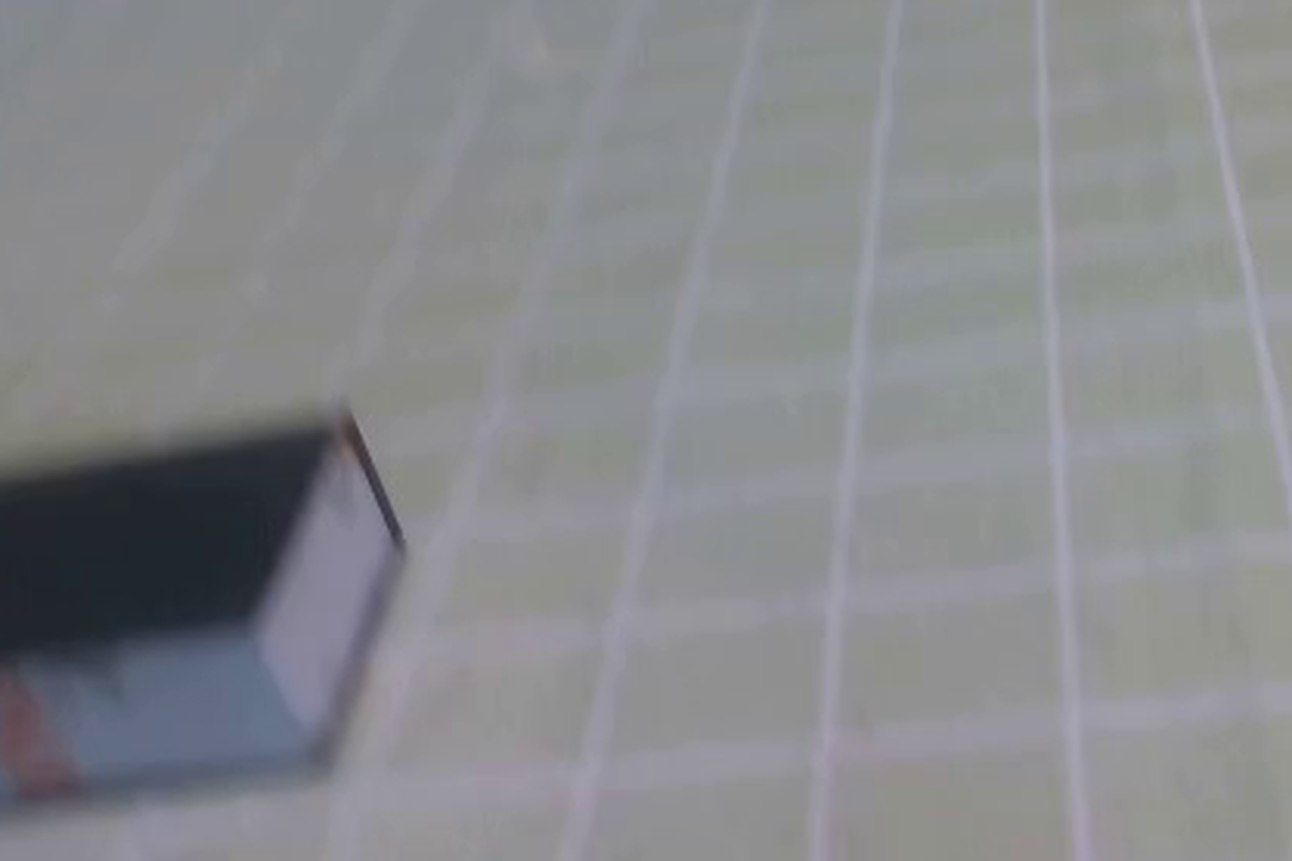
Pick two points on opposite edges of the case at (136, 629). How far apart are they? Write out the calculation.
True size ≈ 7.5 cm
Endpoints: (114, 460), (158, 789)
Size in pixels = √((158 - 114)² + (789 - 460)²) = 332 px
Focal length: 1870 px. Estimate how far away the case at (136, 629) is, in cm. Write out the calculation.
Distance from the camera = focal length × true size / size in pixels = 1870 × 7.5 / 332 = 42.2 cm
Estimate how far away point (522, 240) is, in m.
0.572
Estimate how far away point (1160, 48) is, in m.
0.591
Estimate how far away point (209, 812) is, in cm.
39.3
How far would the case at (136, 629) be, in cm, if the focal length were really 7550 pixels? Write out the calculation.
Distance from the camera = focal length × true size / size in pixels = 7550 × 7.5 / 332 = 170.6 cm
